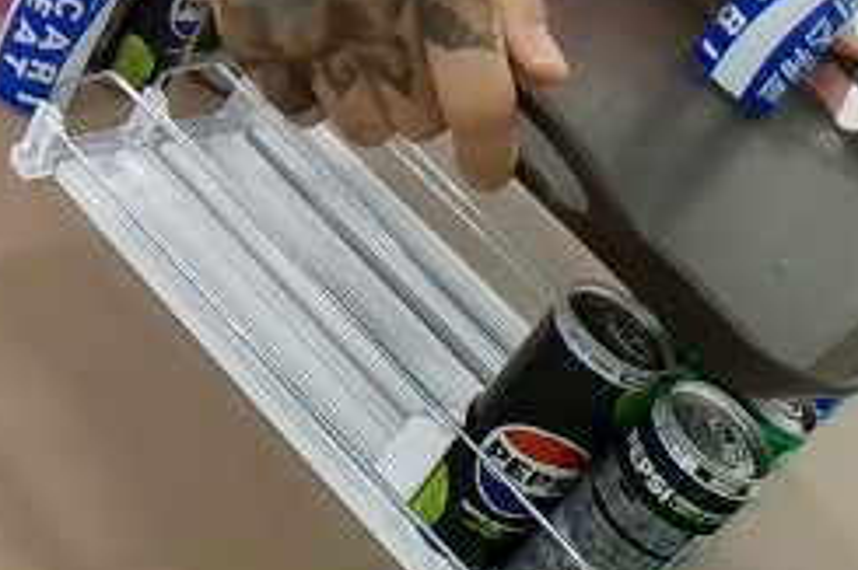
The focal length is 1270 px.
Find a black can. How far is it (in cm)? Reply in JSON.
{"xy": [593, 358], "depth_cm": 49.9}
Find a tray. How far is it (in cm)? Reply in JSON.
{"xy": [789, 236], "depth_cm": 54.1}
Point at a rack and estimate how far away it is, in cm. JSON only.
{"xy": [337, 305], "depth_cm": 66.2}
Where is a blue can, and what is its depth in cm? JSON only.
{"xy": [796, 5], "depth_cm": 57.5}
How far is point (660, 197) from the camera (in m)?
0.482
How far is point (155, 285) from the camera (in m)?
0.591
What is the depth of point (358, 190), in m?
0.749
